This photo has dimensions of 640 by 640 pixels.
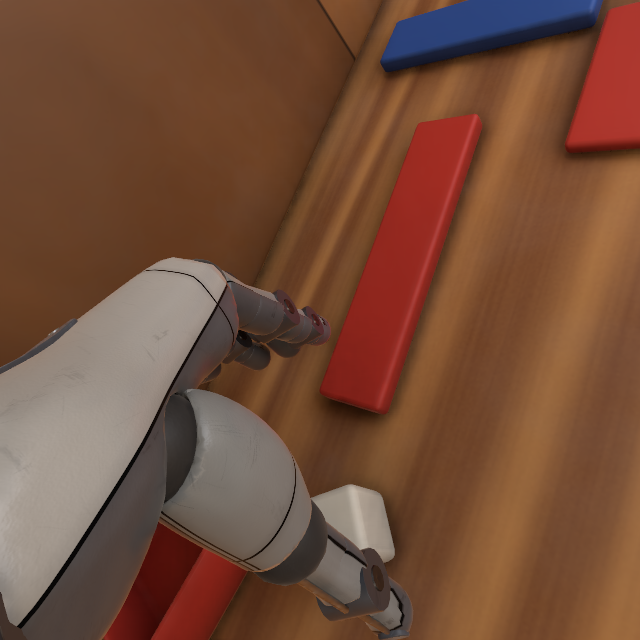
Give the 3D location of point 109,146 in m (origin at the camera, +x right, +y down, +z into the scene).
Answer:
(-0.110, -0.091, 0.248)

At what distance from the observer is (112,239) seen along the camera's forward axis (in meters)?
0.256

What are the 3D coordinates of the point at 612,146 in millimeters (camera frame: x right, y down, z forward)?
(138, -82, 223)

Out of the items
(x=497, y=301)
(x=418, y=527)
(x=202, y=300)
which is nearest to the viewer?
(x=202, y=300)

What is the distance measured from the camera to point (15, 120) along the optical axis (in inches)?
8.47

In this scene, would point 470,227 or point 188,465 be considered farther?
point 470,227

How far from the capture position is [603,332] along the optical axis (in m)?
0.197

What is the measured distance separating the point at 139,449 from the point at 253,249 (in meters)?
0.260

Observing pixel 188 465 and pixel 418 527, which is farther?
pixel 418 527

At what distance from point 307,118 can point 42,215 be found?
0.199 m

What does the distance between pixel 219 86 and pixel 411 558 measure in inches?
11.01

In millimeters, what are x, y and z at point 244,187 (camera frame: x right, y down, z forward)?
(-50, -89, 316)

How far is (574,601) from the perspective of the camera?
0.549ft

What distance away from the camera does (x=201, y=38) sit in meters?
0.277

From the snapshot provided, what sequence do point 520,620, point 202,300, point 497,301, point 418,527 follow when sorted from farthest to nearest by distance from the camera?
point 497,301 → point 418,527 → point 520,620 → point 202,300

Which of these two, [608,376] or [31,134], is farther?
[31,134]

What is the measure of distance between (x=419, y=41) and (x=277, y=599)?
0.354 m

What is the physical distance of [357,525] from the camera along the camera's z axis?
193 millimetres

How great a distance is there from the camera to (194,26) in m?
0.272

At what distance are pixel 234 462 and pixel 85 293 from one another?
0.628ft

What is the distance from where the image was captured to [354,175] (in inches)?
12.86

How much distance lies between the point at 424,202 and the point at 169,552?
25.1cm

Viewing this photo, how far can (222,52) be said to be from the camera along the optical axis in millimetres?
288
